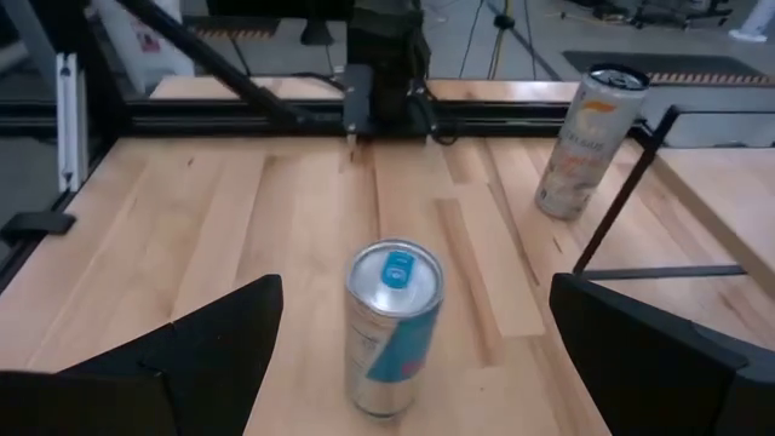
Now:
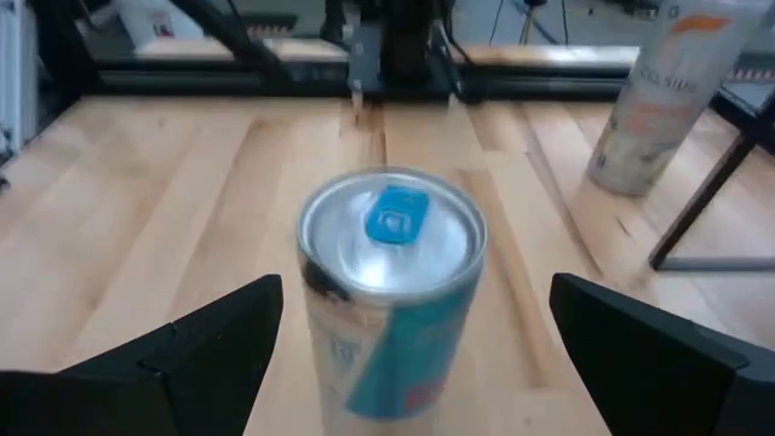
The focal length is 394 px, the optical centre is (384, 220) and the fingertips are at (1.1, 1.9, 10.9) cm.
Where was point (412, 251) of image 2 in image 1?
[406, 291]
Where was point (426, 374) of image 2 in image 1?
[413, 354]
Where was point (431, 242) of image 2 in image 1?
[416, 285]
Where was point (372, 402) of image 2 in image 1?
[382, 373]
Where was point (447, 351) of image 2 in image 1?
[426, 343]
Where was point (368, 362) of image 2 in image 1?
[383, 349]
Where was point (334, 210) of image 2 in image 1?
[364, 266]
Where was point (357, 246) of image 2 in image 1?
[377, 287]
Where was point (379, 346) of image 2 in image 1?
[390, 340]
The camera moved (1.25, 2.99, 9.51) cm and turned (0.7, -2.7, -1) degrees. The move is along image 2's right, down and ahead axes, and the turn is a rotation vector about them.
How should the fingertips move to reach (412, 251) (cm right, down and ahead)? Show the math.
Match in image 1: (406, 291)
Lens distortion: small
Without the rotation = (406, 291) rotated by (-0.7, 2.7, 1) degrees = (423, 297)
Parallax in y = 297 - 251 = 46 px
Pixels from centre = 297 - 220 = 77 px
Depth = (focal length * move down - pixels from centre * move ahead) / parallax = (394 * 2.99 - 77 * 9.51) / 46 = (1178.06 - 732.27) / 46 = 445.79 / 46 = 9.7 cm
Right of the camera = (x - centre x) * depth / focal length = (412 - 384) * 9.7 / 394 = 0.7 cm
Down from the camera = (y - centre y) * depth / focal length = (251 - 220) * 9.7 / 394 = 0.8 cm
Offset = (right, down, depth) - fingertips = (0.7, 0.8, 9.7) - (1.1, 1.9, 10.9) = (-0.4, -1.1, -1.2) cm
Is that point where the fingertips would close? maybe
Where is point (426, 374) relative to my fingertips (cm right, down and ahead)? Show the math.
Match in image 1: (413, 354)
Lens distortion: small
Without the rotation = (413, 354) rotated by (-0.7, 2.7, 1) degrees = (429, 361)
Parallax in y = 361 - 374 = -13 px
Pixels from centre = 361 - 220 = 141 px
Depth = (focal length * move down - pixels from centre * move ahead) / parallax = (394 * 2.99 - 141 * 9.51) / (-13) = (1178.06 - 1340.91) / (-13) = -162.85 / (-13) = 12.5 cm
Right of the camera = (x - centre x) * depth / focal length = (426 - 384) * 12.5 / 394 = 1.3 cm
Down from the camera = (y - centre y) * depth / focal length = (374 - 220) * 12.5 / 394 = 4.9 cm
Offset = (right, down, depth) - fingertips = (1.3, 4.9, 12.5) - (1.1, 1.9, 10.9) = (0.2, 3.0, 1.6) cm
Is that point where the fingertips would close? no
